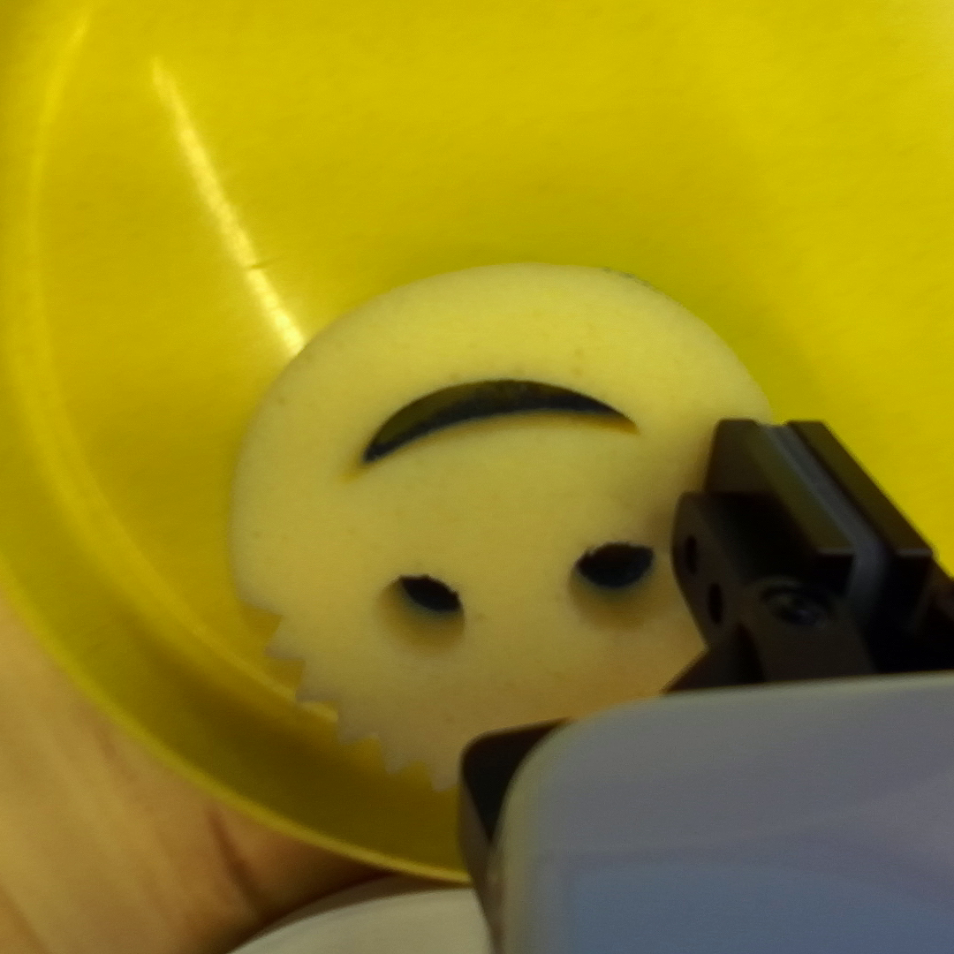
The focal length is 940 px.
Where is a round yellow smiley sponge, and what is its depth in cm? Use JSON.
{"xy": [476, 451], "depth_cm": 16.1}
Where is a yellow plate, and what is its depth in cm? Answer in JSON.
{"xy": [200, 167], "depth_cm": 19.9}
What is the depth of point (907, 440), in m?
0.188
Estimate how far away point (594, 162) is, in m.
0.185
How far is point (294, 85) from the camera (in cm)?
19.1
